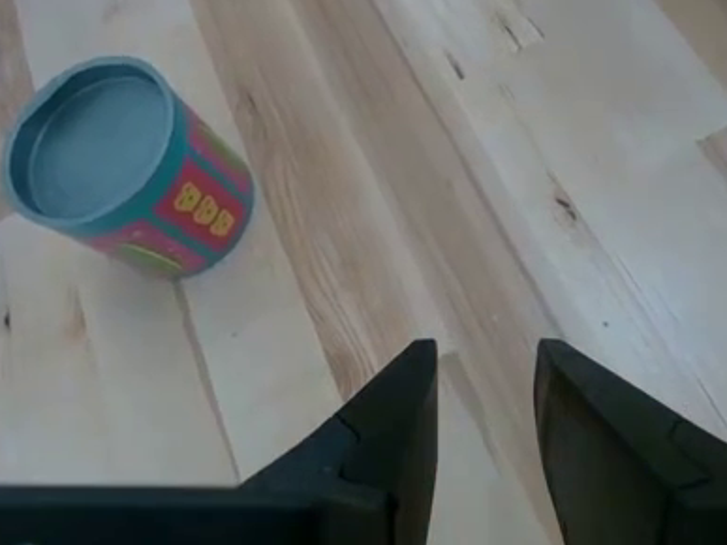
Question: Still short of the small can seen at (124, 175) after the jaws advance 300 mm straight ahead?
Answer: no

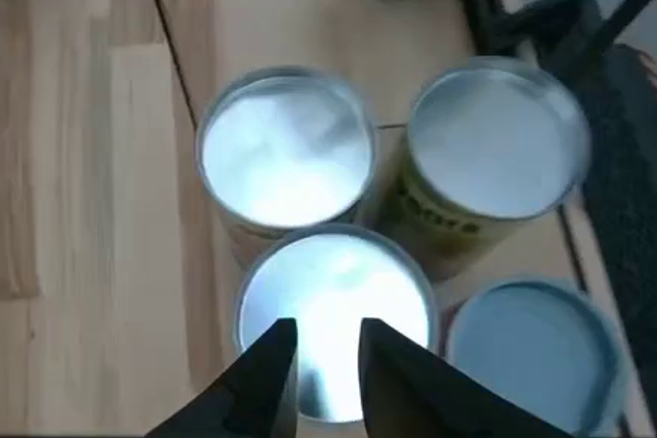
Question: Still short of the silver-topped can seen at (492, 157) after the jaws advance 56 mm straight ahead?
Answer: yes

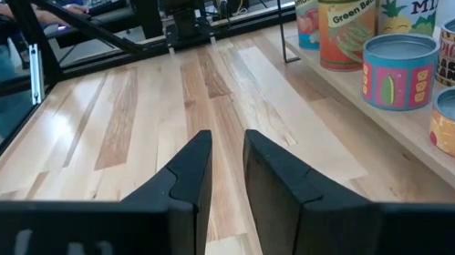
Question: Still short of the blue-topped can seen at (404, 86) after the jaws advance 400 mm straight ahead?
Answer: no

